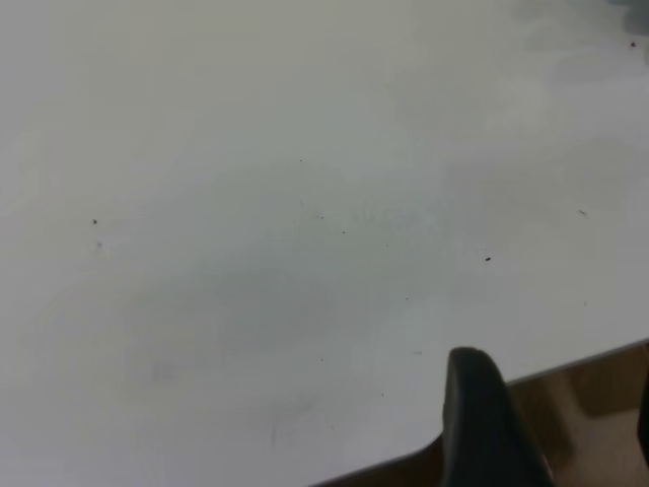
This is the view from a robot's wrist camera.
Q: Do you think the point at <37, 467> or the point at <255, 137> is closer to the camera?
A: the point at <37, 467>
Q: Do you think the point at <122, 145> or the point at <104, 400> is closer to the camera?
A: the point at <104, 400>
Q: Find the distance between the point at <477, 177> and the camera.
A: approximately 44.0 centimetres
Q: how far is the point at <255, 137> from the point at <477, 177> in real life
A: approximately 16.1 centimetres
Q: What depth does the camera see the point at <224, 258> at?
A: approximately 40.6 centimetres
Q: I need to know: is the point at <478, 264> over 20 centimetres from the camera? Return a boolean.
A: true
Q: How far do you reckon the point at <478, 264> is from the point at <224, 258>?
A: approximately 16.7 centimetres
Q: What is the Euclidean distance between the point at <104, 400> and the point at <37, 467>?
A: approximately 4.9 centimetres
